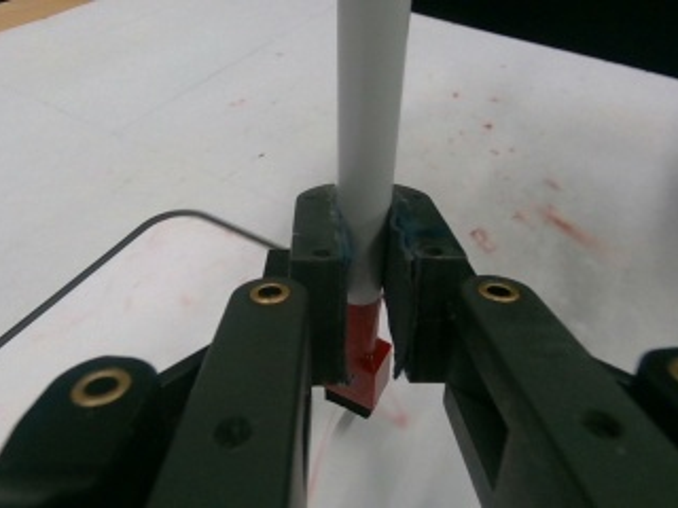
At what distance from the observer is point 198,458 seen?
46 mm

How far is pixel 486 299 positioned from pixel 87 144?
9.16 inches

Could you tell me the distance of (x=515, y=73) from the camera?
0.345 meters

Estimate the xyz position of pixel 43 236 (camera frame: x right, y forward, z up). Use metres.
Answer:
(-0.123, 0.189, 0.007)

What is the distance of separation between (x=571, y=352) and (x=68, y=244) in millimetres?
191

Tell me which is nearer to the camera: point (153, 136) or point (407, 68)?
point (153, 136)

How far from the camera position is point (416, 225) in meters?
0.090

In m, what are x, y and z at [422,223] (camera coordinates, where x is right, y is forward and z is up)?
(0.016, 0.091, 0.006)

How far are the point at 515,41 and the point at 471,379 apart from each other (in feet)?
1.300

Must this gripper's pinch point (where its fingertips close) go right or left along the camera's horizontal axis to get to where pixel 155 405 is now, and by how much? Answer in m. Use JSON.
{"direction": "left", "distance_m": 0.027}

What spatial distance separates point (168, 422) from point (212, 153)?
196mm

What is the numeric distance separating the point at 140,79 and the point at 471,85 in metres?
0.221

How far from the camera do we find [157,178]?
0.728 feet

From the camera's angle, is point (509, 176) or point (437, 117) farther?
point (437, 117)

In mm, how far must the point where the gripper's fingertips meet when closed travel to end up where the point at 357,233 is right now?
11

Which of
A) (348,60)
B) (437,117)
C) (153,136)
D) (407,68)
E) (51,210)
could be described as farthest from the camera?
(407,68)

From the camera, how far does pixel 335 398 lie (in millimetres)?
139

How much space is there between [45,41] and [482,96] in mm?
301

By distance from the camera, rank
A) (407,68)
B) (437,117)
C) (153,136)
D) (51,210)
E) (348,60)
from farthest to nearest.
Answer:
(407,68)
(437,117)
(153,136)
(51,210)
(348,60)

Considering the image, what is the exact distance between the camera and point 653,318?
0.616 feet

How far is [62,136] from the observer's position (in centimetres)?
23.8

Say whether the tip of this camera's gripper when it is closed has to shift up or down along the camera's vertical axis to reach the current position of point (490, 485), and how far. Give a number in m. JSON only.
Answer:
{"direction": "down", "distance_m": 0.038}

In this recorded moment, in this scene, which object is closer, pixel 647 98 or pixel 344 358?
pixel 344 358

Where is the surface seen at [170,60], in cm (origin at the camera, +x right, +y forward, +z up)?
(-11.4, 31.0, 13.2)

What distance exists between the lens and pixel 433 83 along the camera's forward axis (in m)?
0.319

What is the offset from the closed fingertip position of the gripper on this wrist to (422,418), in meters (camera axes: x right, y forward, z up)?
(0.023, 0.039, -0.057)

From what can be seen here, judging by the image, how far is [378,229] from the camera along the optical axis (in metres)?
0.096
